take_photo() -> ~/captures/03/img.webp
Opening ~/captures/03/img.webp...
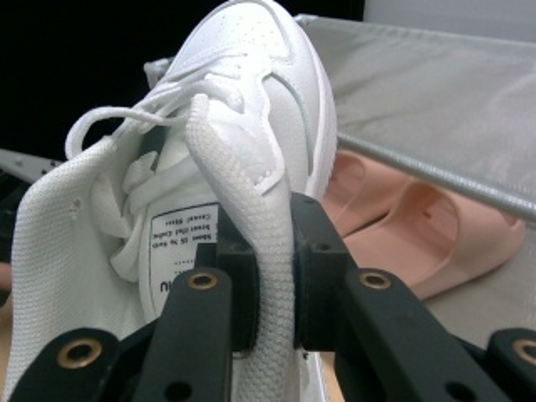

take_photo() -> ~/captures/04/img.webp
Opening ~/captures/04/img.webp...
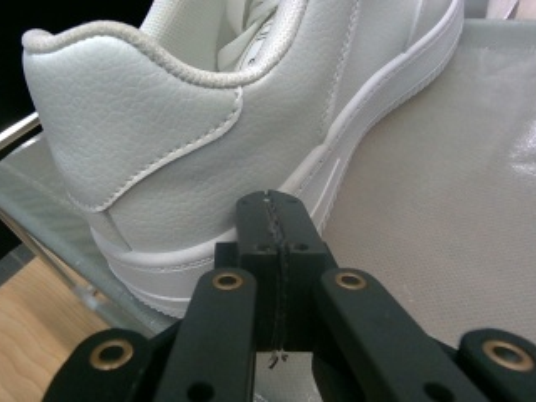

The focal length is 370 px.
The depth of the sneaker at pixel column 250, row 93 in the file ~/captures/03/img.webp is 4.7 inches.
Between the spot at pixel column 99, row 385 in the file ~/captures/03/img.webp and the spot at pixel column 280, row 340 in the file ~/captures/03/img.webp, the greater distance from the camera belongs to the spot at pixel column 280, row 340 in the file ~/captures/03/img.webp.
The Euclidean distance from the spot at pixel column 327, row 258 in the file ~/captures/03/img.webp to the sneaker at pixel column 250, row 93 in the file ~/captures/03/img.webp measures 2.6 inches.
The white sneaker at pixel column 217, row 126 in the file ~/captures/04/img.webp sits 3.2 inches from the camera.
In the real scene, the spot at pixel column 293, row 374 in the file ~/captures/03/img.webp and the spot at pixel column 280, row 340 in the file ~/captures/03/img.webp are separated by 0.3 inches, point to point.
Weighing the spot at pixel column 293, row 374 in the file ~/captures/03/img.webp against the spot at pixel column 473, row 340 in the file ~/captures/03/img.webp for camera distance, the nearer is the spot at pixel column 293, row 374 in the file ~/captures/03/img.webp.
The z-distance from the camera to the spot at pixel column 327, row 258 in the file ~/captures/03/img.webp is 3.0 inches.
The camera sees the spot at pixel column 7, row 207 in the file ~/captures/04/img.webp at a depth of 7.6 inches.
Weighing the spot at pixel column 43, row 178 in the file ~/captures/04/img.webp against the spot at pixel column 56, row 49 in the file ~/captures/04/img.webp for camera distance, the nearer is the spot at pixel column 56, row 49 in the file ~/captures/04/img.webp.
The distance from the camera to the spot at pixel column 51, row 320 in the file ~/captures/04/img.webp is 14.2 inches.
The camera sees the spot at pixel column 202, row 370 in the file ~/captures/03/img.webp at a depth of 2.0 inches.
